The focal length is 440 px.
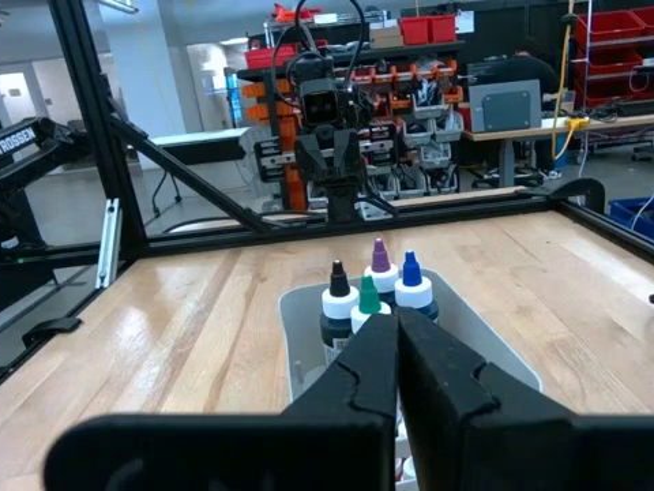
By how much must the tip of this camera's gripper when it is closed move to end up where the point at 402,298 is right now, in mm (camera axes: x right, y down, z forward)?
(38, 19, 209)

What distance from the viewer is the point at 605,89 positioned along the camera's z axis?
3544mm

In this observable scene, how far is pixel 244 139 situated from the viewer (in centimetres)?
271.1

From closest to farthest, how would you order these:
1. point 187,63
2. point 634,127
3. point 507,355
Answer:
point 507,355 < point 634,127 < point 187,63

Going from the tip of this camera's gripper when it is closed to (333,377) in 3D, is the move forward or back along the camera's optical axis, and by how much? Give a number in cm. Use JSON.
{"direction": "back", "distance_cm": 4.0}

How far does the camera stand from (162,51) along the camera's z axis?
179.30 inches

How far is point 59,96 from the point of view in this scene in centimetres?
399.1

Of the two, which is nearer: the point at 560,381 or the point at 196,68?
the point at 560,381

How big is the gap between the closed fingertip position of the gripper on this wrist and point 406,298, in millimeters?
213

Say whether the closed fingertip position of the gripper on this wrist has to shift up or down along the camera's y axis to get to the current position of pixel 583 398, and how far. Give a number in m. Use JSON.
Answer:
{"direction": "down", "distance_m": 0.097}

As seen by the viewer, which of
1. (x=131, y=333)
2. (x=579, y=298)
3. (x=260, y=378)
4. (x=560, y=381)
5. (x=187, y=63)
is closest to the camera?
(x=560, y=381)

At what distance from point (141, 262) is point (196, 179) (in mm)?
167

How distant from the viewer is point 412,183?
7.582 feet

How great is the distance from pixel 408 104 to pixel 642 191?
1.987m

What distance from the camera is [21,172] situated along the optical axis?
764 mm

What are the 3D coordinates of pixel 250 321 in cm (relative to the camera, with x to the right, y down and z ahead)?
(-8.7, 8.6, 50.9)

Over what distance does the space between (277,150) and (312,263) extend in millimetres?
169

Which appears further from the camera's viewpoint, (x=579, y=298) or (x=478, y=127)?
(x=478, y=127)

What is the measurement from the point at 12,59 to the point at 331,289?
4769 mm

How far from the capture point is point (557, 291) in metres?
0.478

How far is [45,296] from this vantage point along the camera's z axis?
110.87 inches

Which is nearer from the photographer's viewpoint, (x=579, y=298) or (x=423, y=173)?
(x=579, y=298)

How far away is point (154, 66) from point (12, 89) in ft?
4.133

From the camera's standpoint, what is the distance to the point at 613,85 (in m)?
3.523

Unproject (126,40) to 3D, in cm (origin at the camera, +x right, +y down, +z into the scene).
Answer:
(-200.9, -205.7, 452.7)

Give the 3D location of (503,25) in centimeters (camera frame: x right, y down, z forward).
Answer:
(168.3, -209.7, 410.0)

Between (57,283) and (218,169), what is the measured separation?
1403 millimetres
